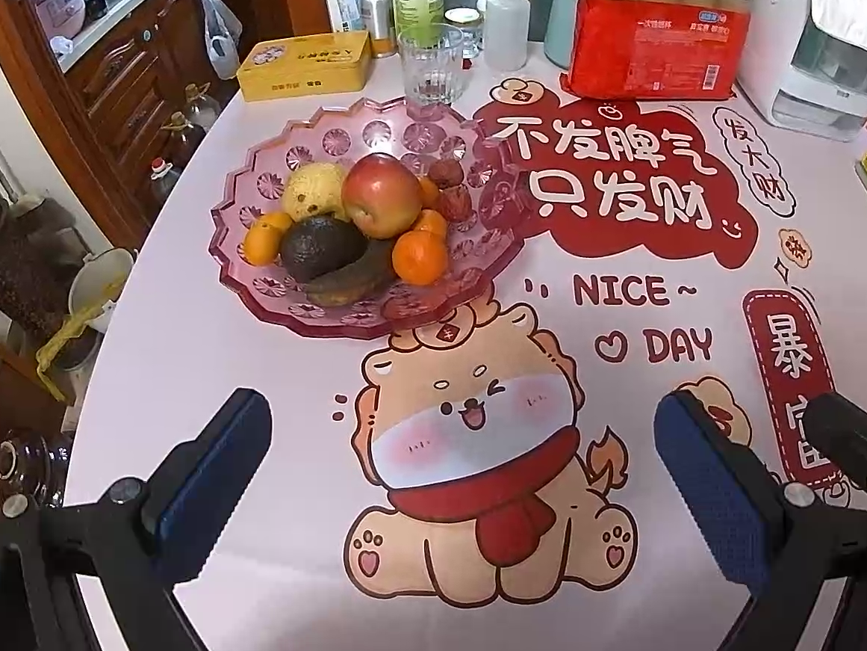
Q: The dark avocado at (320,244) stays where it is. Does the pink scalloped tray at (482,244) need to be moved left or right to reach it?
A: Left
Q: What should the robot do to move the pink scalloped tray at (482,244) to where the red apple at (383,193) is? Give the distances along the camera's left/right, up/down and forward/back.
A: 0.079m to the left, then 0.039m up, then 0.027m back
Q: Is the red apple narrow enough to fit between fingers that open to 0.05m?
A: Nope
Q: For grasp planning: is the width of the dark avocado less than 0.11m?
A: Yep
